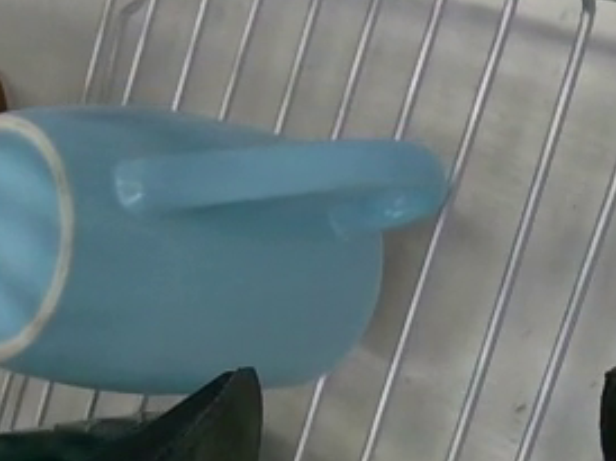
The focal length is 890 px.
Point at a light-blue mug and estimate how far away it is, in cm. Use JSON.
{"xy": [113, 248], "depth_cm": 19.4}
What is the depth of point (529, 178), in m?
0.303
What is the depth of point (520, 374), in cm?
30.1
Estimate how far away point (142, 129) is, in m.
0.217
